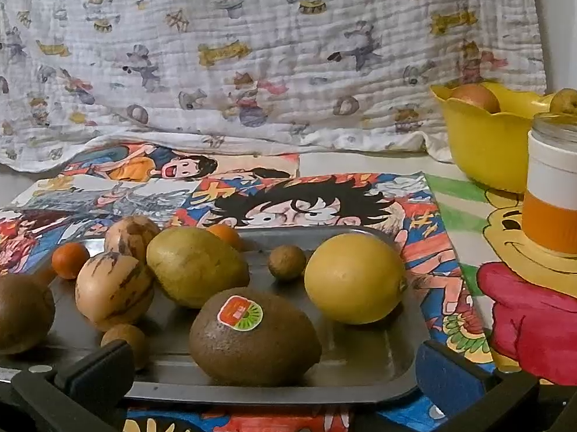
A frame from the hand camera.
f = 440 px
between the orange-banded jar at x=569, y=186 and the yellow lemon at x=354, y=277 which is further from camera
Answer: orange-banded jar
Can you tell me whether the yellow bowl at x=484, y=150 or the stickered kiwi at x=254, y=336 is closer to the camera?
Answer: stickered kiwi
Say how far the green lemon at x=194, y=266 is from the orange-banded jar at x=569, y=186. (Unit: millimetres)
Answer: 287
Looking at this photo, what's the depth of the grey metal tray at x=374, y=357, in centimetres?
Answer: 23.5
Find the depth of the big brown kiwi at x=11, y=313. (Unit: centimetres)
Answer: 23.3
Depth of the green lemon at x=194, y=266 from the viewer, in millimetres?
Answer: 273
